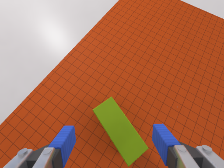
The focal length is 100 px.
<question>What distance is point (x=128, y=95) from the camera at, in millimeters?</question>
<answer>160 millimeters</answer>
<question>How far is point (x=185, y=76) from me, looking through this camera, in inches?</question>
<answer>6.8 inches</answer>
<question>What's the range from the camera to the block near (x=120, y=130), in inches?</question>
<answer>4.4 inches</answer>
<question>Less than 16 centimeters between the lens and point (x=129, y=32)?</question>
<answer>No</answer>
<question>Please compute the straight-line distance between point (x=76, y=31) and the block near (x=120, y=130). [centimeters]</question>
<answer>19.4 centimeters</answer>
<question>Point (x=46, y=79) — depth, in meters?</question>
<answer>0.164 meters</answer>
